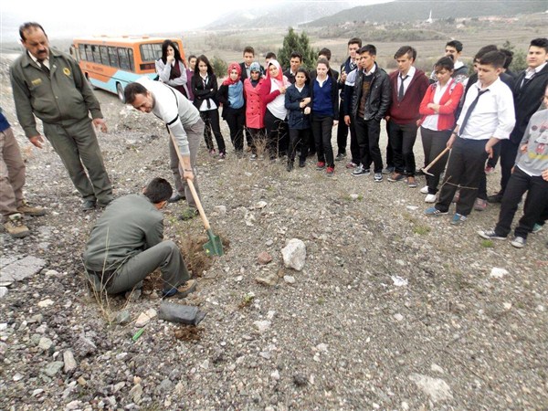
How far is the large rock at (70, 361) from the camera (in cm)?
200.2
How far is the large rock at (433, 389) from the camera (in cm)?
198.0
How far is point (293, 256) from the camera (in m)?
2.904
